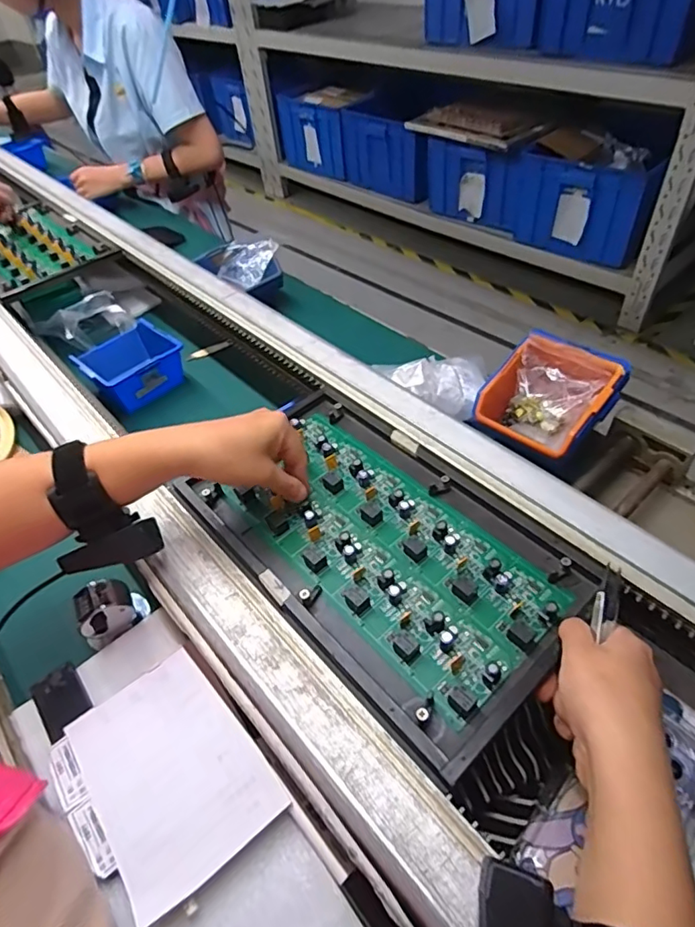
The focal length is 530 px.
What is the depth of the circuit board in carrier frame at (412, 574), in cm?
43.5
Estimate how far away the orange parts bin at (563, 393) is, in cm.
58.3
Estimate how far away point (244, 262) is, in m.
0.857
